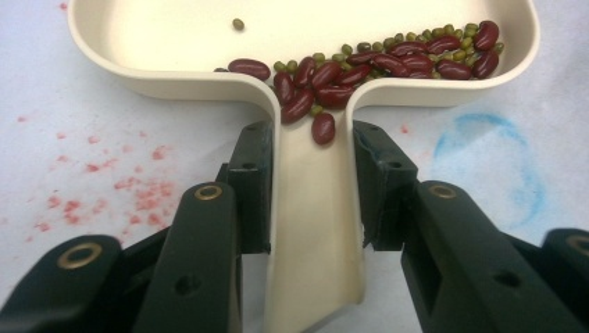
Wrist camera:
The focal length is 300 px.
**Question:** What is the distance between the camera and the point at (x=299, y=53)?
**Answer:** About 12.1 centimeters.

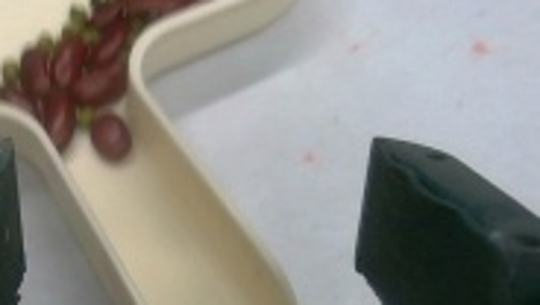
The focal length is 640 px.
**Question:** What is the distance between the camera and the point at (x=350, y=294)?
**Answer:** About 13.9 centimeters.

